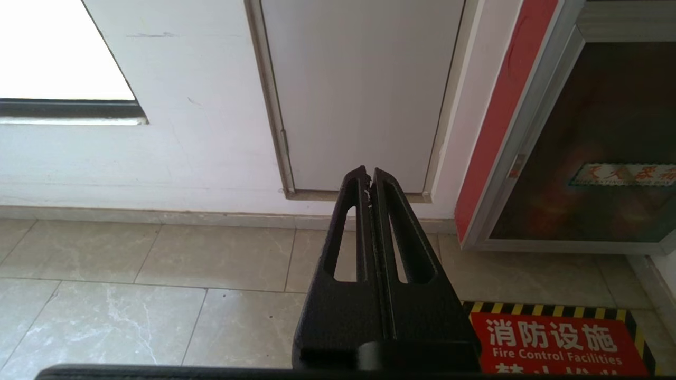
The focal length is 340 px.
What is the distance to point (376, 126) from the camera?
43.85 inches

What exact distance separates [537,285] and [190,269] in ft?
4.331

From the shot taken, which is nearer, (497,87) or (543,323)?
(497,87)

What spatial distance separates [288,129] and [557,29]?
0.767 meters

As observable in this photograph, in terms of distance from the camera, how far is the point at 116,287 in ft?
4.296

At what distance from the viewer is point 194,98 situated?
1.034m

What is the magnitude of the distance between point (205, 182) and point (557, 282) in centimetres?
136.7

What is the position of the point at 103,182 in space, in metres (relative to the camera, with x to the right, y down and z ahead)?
(-0.930, -0.036, 1.344)

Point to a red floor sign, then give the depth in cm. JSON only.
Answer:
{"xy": [560, 345], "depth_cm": 111.4}

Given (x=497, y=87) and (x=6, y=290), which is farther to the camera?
(x=6, y=290)

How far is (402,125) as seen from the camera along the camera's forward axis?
1106mm

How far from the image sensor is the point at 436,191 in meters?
1.268

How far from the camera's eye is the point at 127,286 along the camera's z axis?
4.292ft

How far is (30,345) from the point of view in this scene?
117.6 cm

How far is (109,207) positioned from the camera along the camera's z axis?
1.464 meters

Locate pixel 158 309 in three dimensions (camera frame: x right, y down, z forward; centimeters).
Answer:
(-66.4, 43.2, 125.0)

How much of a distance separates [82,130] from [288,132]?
0.702 meters

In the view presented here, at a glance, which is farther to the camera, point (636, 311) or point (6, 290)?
point (6, 290)
